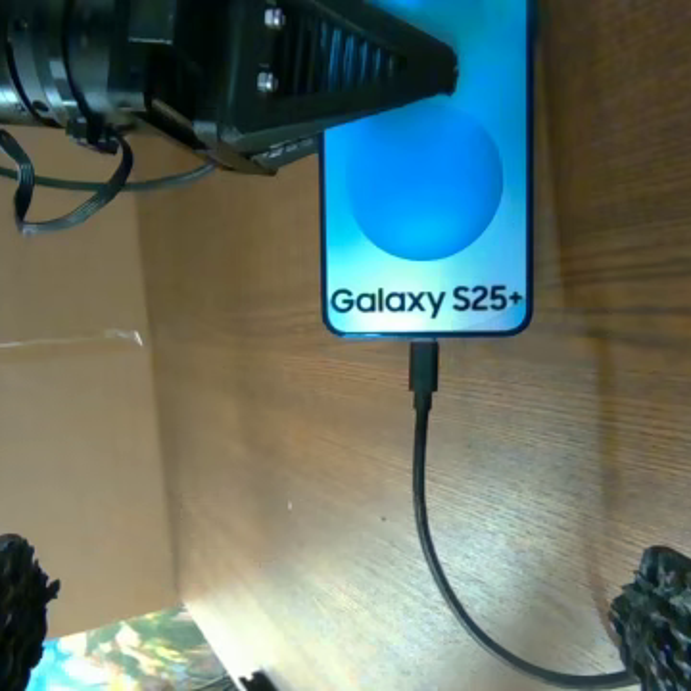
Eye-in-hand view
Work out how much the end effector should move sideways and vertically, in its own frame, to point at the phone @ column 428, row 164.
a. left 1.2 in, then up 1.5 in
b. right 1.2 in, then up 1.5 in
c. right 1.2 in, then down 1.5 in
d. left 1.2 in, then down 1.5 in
b. right 1.2 in, then up 1.5 in
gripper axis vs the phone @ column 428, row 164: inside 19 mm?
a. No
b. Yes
a. No
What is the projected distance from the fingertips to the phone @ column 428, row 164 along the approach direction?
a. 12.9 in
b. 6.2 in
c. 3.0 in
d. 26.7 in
b. 6.2 in
